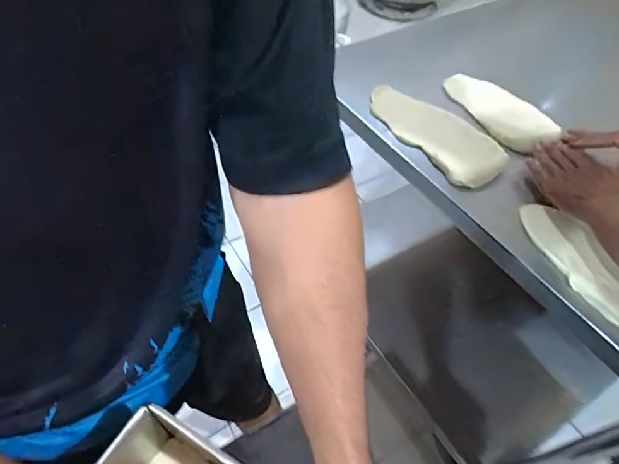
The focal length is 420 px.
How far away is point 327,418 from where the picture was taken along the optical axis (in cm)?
29.1

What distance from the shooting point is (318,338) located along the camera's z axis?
0.917 feet

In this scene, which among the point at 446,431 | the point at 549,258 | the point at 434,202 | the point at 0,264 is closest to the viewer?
the point at 0,264

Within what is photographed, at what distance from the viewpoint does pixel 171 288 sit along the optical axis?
1.080ft

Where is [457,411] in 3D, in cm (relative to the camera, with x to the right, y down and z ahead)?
(35.4, 43.2, 104.2)

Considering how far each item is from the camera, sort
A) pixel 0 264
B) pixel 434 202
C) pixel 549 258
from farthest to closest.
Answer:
1. pixel 434 202
2. pixel 549 258
3. pixel 0 264

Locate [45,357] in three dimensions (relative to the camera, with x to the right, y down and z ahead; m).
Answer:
(-0.204, 0.097, 0.311)

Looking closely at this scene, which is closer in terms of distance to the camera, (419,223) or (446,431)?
(419,223)

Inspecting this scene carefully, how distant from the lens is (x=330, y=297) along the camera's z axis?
283mm

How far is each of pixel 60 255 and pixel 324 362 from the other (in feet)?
0.638

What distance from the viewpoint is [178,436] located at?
1.467 ft

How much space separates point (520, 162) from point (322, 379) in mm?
605

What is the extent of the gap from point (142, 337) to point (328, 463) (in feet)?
0.581

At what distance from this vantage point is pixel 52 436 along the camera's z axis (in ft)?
1.251

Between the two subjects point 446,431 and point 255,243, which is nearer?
point 255,243

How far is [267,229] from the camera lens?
0.285 meters

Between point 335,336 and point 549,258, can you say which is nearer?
point 335,336

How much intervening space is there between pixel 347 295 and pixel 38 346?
23.4 centimetres

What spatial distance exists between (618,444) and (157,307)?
0.708 m

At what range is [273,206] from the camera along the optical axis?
10.85 inches

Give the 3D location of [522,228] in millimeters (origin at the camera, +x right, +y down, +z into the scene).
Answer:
(324, -5, 670)

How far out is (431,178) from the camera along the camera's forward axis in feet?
2.359

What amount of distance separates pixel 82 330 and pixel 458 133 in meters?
0.696
